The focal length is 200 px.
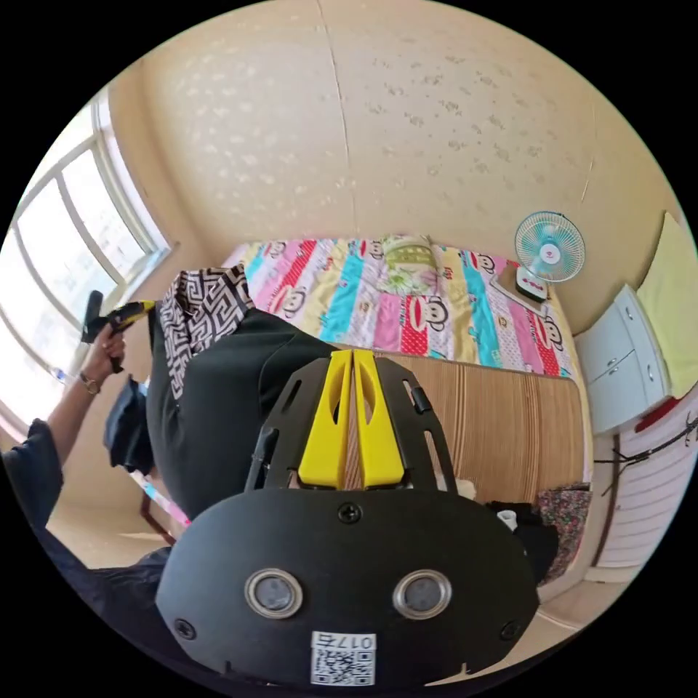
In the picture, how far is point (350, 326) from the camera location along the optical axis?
0.86m

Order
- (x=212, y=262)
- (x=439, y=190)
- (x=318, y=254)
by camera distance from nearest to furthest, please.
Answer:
(x=439, y=190) < (x=318, y=254) < (x=212, y=262)

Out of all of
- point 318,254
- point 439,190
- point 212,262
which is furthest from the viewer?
point 212,262

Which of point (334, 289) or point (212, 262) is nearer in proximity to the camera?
point (334, 289)

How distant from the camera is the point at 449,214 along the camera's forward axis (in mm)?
896

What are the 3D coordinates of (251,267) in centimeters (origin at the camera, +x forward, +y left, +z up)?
(118.6, 63.6, 56.9)

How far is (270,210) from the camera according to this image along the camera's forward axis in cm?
109.9

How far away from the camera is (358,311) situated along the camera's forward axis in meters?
0.90

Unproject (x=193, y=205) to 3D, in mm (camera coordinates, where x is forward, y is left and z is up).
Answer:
(1042, 1199, 1160)

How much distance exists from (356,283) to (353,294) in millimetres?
75

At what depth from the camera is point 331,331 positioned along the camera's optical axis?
33.63 inches

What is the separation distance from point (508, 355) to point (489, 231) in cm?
78.1

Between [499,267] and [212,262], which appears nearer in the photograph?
[499,267]

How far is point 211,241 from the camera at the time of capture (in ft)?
4.40

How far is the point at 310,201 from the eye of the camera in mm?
1016

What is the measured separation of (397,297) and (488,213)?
2.545ft

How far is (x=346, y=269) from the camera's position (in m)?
1.05

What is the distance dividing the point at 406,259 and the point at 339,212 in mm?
521

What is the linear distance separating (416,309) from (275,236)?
3.743 feet

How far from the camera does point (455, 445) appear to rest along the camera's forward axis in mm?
561

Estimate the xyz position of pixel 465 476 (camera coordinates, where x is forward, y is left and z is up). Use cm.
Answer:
(50.5, -37.7, -38.8)

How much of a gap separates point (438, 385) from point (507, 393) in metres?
0.29

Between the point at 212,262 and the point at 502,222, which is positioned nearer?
the point at 502,222
